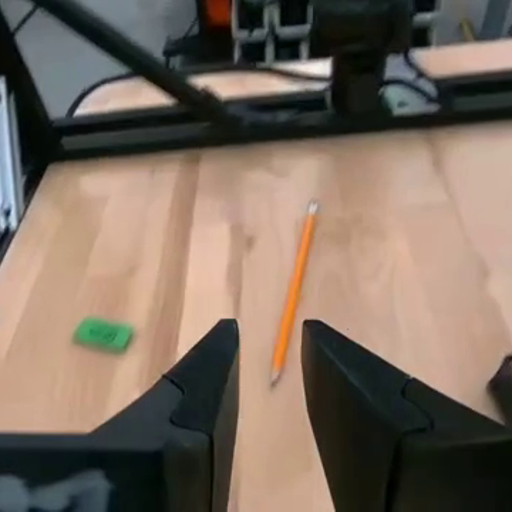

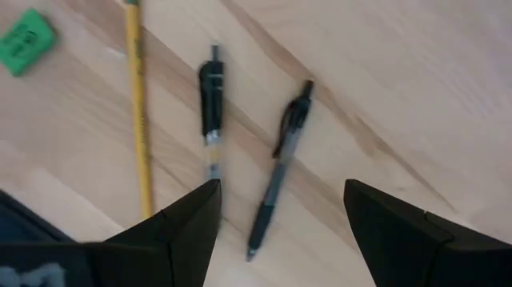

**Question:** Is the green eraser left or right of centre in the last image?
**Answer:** left

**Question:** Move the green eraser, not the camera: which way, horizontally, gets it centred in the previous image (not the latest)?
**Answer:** right

